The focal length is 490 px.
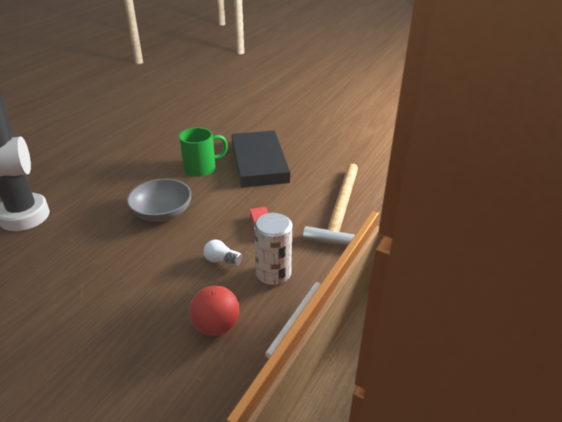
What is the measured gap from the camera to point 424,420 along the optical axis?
1.140ft

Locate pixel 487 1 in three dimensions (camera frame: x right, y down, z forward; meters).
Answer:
(0.080, -0.081, 0.191)

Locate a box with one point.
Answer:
(260,159)

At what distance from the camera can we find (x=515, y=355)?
10.87 inches

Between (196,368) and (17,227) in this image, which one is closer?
(196,368)

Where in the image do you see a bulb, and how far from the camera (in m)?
[221,253], 0.927 m

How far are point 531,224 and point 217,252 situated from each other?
29.14 inches

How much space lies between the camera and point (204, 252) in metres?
0.937

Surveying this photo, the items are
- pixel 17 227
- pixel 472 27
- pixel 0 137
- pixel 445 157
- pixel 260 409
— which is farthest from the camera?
pixel 17 227

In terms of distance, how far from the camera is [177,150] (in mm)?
1298

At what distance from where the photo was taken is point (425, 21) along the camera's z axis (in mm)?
218

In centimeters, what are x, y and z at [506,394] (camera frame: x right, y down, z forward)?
(13.5, 11.0, 29.6)

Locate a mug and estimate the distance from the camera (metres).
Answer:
(199,152), 1.160 metres

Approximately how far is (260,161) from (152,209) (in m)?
0.284

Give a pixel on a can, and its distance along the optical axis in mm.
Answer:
(273,248), 849 mm

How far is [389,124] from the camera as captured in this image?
1420 mm

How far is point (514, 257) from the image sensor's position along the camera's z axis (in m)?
0.244

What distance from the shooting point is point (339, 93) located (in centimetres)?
159.2

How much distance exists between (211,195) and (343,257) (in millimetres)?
477

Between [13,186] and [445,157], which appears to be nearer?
[445,157]

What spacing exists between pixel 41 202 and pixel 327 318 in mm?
692
